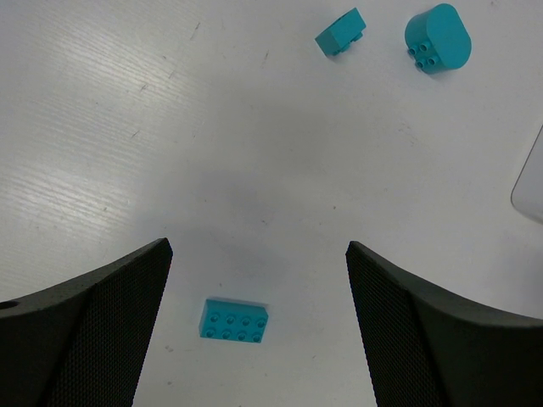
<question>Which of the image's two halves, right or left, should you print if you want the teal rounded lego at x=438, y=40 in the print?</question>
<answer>Right</answer>
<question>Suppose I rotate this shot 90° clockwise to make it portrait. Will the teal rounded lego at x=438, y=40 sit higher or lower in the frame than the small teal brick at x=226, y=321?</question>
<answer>Lower</answer>
